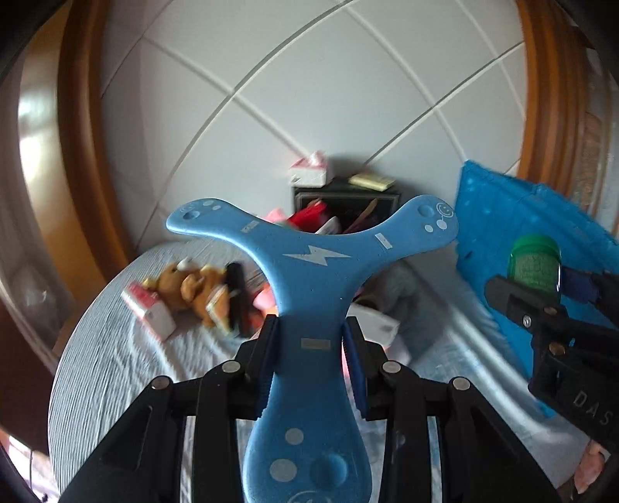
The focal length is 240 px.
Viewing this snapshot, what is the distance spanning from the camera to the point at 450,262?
23.14 inches

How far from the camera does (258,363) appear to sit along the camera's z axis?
2.99 inches

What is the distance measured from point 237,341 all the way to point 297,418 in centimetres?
35.6

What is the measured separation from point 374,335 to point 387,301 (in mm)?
113

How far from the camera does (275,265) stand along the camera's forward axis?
0.427ft

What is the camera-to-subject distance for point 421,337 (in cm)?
40.2

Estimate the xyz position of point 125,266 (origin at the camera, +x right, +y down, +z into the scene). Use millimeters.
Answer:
(-597, 16, 604)

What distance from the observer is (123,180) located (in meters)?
0.546

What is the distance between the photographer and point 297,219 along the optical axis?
0.513 metres

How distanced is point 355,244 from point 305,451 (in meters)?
0.115

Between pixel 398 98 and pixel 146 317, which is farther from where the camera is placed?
pixel 398 98

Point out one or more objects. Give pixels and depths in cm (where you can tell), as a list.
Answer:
- tissue pack [310, 172]: 53.7 cm
- black box [344, 205]: 58.0 cm
- striped bed sheet [116, 368]
- blue three-armed boomerang [313, 255]: 13.6 cm

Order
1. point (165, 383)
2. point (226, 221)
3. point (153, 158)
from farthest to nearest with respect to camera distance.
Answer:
point (153, 158)
point (226, 221)
point (165, 383)

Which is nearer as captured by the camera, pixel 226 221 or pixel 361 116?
pixel 226 221

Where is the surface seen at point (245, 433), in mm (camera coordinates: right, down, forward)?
(-90, 239, 259)

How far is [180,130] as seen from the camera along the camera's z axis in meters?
0.515

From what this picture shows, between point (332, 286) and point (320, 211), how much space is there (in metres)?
0.421

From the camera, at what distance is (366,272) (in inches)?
5.23
